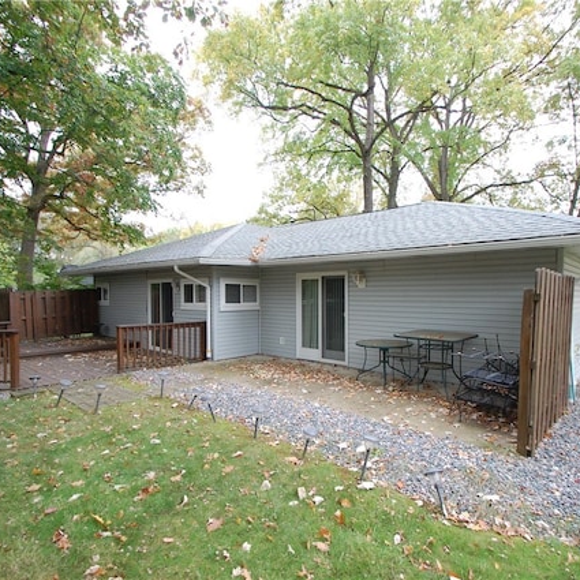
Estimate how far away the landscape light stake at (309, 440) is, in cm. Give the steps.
Edge pixels: (305, 426), (304, 458)
Real size ≈ 37.3 cm
Size in the image = sqrt((305 - 304)^2 + (458 - 426)^2) = 32 px
Focal length ≈ 370 px
Distance from the camera = focal length * real size / size in the image = 370 * 37.3 / 32 = 431.3 cm
